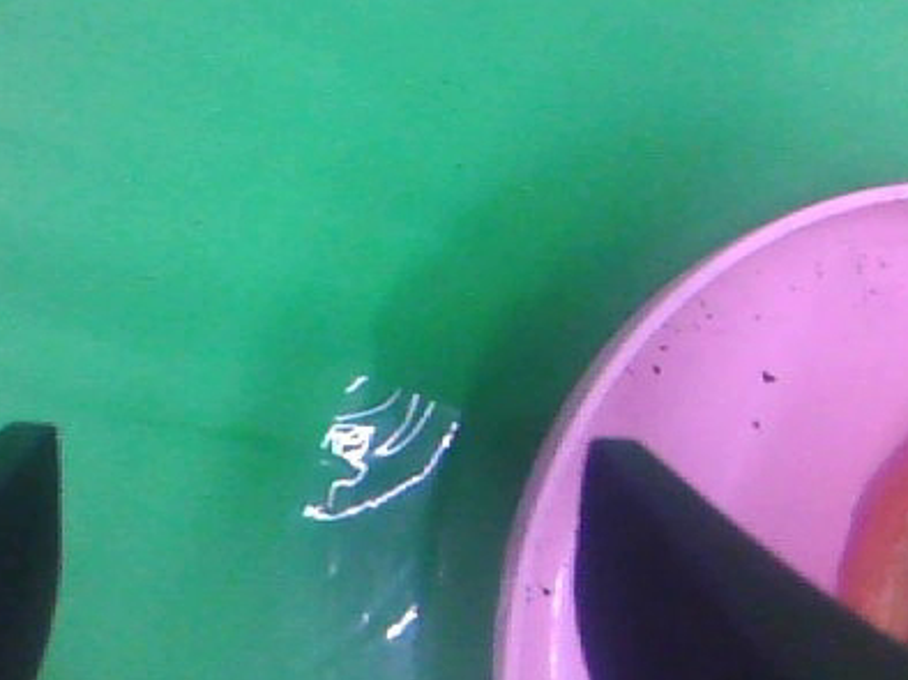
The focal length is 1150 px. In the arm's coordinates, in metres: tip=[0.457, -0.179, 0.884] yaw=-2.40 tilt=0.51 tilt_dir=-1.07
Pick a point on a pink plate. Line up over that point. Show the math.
Pink plate: pixel (826, 335)
Where the gripper would land: (233, 437)
Offset right in the picture ≈ 0.140 m
Offset up in the picture ≈ 0.024 m
Picture right, in the arm's axes = (cos(yaw), sin(yaw)) = (cos(-2.40), sin(-2.40)) = (-0.737, -0.675)
Picture up, in the arm's axes = (-sin(yaw), cos(yaw)) = (0.675, -0.737)
Move = offset right * picture right + offset up * picture up = 0.140 * (-0.737, -0.675) + 0.024 * (0.675, -0.737) = (-0.087, -0.112) m
Target = tip + move = (0.457, -0.179) + (-0.087, -0.112) = (0.370, -0.291) m
Length of the move = sqrt((-0.087)^2 + (-0.112)^2) = 0.142 m
Lined up before the move (within 0.02 m)? 0.142 >= 0.02, so no
